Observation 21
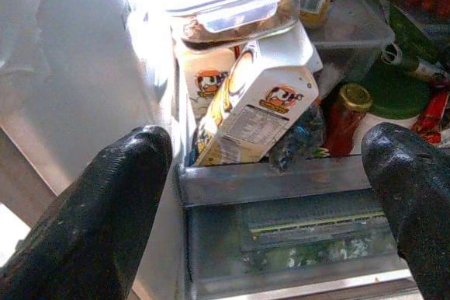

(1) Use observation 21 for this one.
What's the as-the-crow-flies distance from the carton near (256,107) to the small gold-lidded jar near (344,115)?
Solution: About 11 centimetres
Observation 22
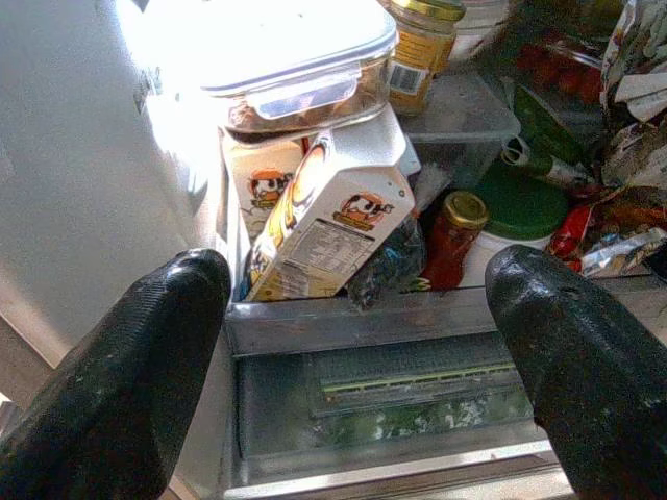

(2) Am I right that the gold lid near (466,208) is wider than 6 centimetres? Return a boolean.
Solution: False
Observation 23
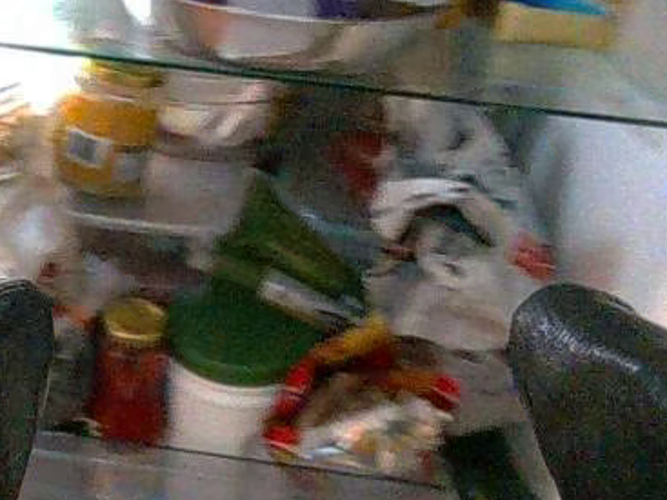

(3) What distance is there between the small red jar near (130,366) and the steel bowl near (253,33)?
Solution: About 23 centimetres
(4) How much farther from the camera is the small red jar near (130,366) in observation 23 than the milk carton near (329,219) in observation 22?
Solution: 15 centimetres
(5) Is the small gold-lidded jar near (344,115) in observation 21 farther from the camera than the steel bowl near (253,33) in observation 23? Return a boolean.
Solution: True
